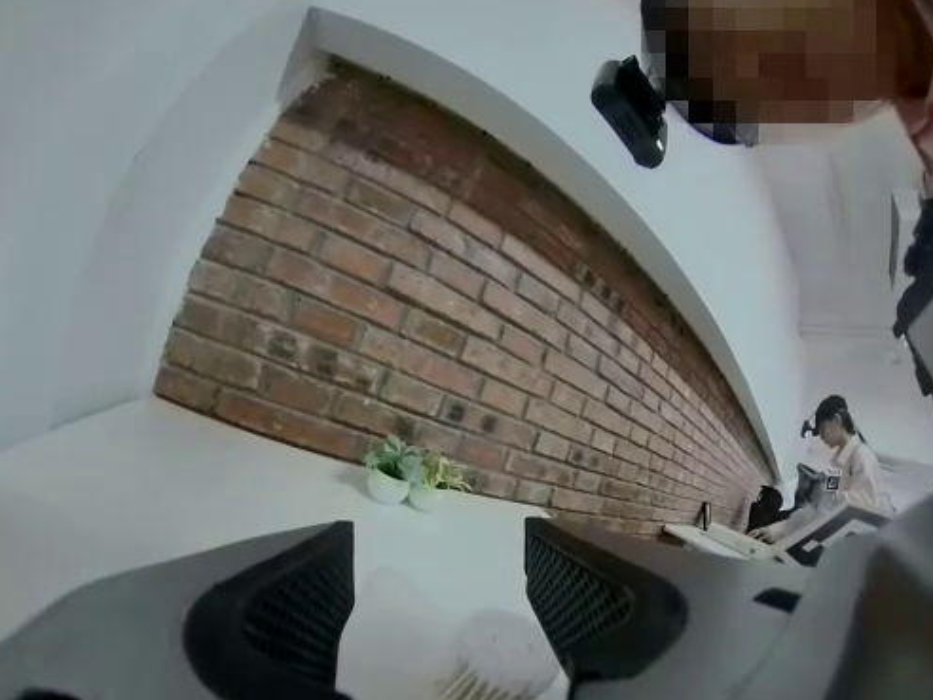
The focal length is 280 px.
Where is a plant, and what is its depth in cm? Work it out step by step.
Position in the image: (393, 458)
Edge pixels: (372, 447), (424, 469)
Apparent size = sqrt((424 - 372)^2 + (469 - 447)^2) = 56 px
True size: about 7.9 cm
Depth = focal length * true size / apparent size = 280 * 7.9 / 56 = 39.5 cm
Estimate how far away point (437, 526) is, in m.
0.374
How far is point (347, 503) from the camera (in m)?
0.340
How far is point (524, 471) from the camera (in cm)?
61.1
